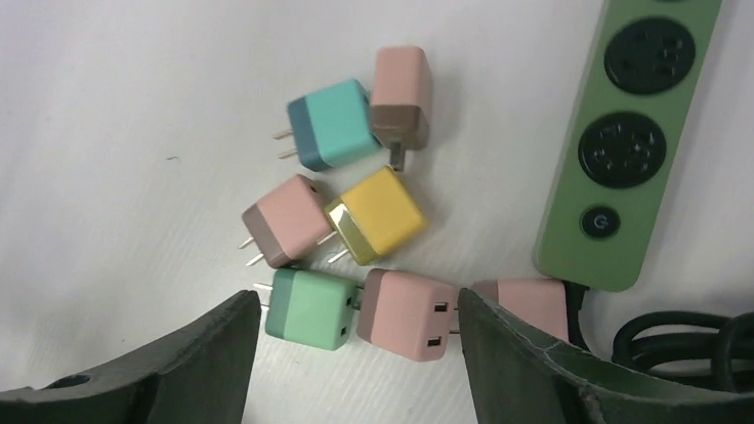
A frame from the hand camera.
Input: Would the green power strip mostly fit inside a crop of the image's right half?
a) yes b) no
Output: a
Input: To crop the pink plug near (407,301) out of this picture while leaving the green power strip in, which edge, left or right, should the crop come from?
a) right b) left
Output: b
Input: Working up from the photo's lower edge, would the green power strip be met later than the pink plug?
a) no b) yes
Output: b
